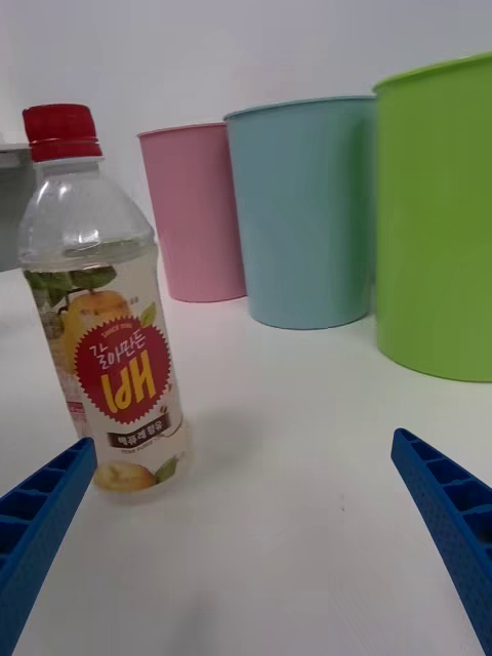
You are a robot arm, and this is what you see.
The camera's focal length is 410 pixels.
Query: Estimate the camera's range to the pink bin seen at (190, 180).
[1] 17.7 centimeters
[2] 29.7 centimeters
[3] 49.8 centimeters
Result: 3
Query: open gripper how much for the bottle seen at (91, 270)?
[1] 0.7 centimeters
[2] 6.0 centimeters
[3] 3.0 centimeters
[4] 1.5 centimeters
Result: 2
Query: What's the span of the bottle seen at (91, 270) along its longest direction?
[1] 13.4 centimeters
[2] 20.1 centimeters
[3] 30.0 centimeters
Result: 2
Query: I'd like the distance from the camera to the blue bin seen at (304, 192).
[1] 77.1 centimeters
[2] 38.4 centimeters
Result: 2
